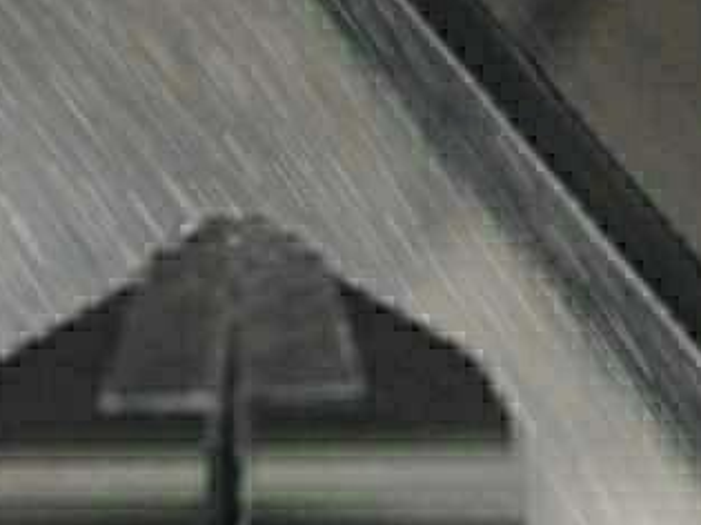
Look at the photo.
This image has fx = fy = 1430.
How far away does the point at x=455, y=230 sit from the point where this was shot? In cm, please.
Around 94.6 centimeters.
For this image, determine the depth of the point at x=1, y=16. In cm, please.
Around 93.0 centimeters.
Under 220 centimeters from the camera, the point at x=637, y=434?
Yes.
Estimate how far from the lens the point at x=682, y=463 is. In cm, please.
Around 93.1 centimeters.
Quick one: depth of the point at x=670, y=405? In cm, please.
Around 93.5 centimeters.
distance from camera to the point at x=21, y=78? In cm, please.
Around 92.1 centimeters.
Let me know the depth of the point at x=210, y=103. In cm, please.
Around 94.0 centimeters.
